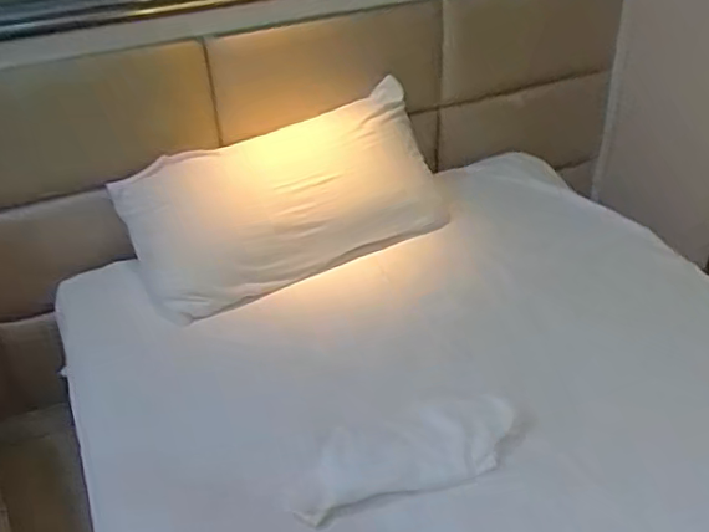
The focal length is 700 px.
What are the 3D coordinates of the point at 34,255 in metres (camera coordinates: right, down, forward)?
(-0.719, -0.024, 1.580)

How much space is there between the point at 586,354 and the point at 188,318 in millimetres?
856

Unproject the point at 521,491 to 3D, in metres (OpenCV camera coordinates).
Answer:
(0.246, 0.332, 1.036)

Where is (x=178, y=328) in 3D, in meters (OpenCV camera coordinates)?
(-0.353, 0.126, 1.411)

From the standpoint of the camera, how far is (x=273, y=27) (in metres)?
1.609

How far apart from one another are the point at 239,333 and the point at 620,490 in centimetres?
75.9

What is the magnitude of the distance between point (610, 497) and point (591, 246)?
0.744 m

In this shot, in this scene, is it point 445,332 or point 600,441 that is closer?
point 600,441

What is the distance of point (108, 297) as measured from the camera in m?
1.506

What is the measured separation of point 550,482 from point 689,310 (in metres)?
0.687

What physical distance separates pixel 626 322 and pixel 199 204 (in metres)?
0.975

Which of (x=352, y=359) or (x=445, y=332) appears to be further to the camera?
(x=445, y=332)

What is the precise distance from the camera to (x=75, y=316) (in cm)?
155.4

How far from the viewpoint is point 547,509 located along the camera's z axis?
1.011 meters

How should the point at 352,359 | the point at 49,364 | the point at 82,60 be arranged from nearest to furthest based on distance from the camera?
1. the point at 352,359
2. the point at 49,364
3. the point at 82,60

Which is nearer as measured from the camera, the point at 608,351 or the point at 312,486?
the point at 312,486

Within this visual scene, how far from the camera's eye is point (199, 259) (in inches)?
57.47

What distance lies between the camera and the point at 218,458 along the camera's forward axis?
1127 millimetres

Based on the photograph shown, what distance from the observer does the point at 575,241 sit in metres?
1.655

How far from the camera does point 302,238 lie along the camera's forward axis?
1470mm

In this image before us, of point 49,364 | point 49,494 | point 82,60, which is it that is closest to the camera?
point 49,364

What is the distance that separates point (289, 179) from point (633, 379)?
847 millimetres

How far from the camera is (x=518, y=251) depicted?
5.415ft
